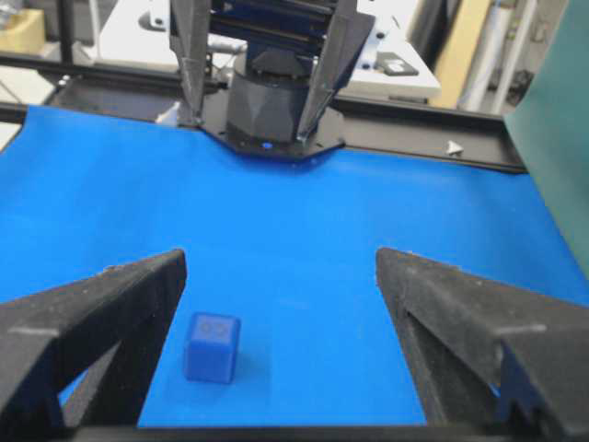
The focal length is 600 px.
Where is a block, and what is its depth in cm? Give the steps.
Pixel: (213, 346)
Edges: (207, 383), (216, 315)
Apparent size = sqrt((216 - 207)^2 + (383 - 315)^2) = 69 px
Physical size: about 5.5 cm
Depth = focal length * physical size / apparent size = 600 * 5.5 / 69 = 47.8 cm
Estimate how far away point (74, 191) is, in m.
0.650
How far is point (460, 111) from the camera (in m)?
0.945
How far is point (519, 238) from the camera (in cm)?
69.9
